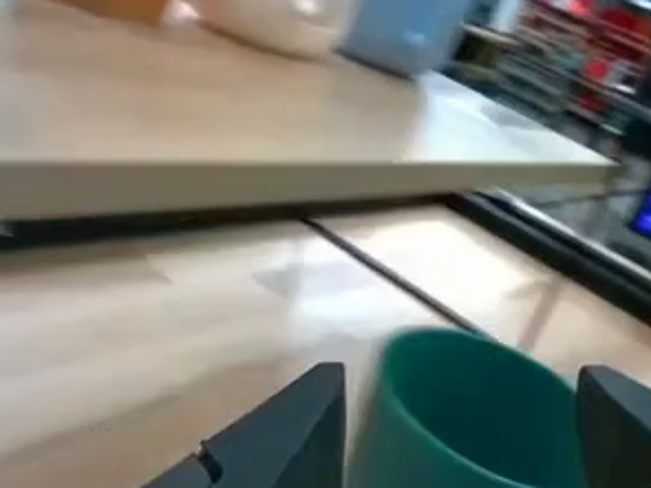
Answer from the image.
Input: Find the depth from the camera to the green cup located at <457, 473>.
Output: Its depth is about 17.7 centimeters.
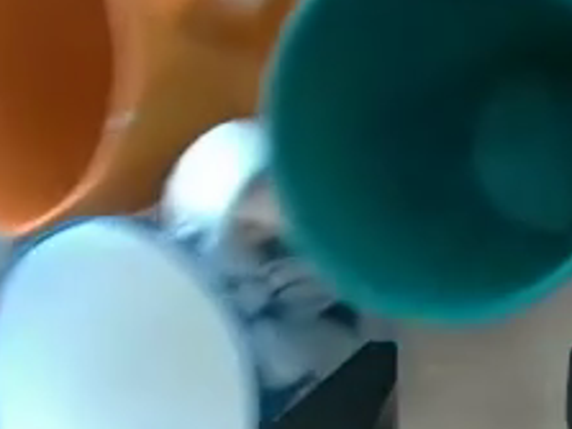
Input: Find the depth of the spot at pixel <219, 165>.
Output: Its depth is about 19.2 centimeters.
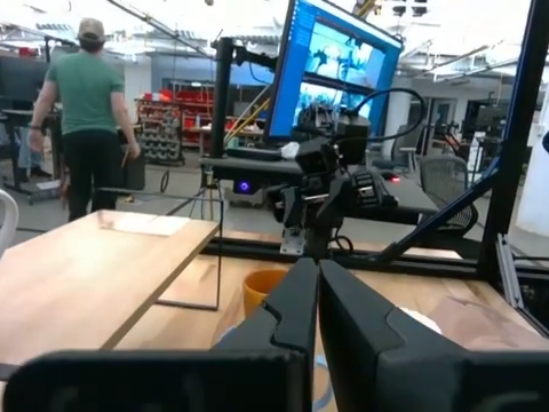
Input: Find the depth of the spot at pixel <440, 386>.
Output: Its depth is about 3.9 centimeters.
